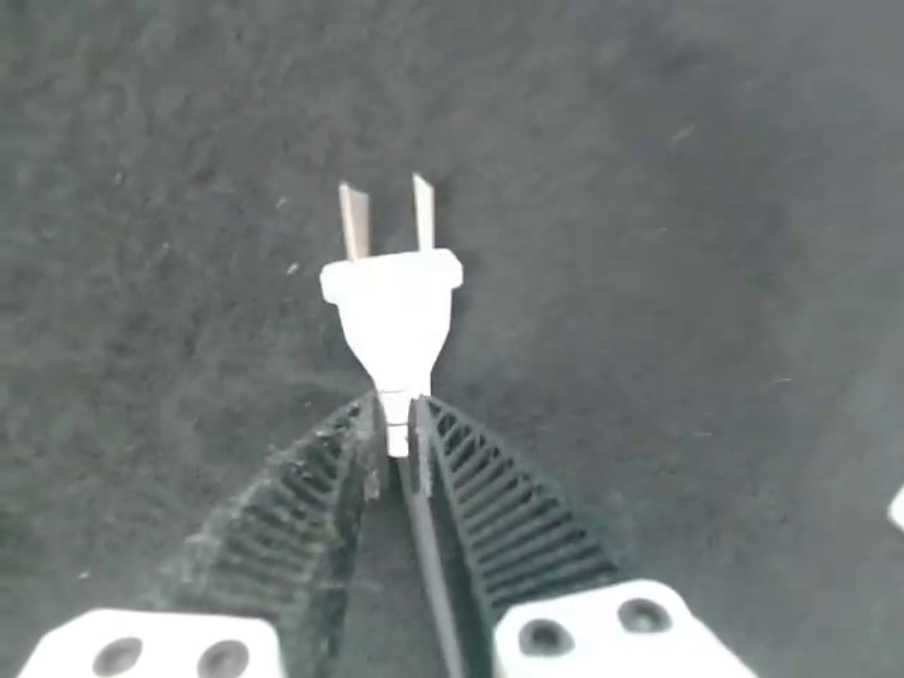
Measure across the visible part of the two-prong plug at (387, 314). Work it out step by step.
Actual size ≈ 2.5 cm
Edge pixels: (343, 331), (458, 287)
Size in pixels = √((458 − 343)² + (331 − 287)²) = 123 px
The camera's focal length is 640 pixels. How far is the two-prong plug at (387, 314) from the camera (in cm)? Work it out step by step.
Distance = focal length × actual size ÷ size in pixels = 640 × 2.5 ÷ 123 = 13.0 cm
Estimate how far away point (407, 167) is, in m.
0.123
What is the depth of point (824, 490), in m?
0.168
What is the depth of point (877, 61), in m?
0.150
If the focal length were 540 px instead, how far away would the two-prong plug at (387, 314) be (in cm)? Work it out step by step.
Distance = focal length × actual size ÷ size in pixels = 540 × 2.5 ÷ 123 = 11.0 cm
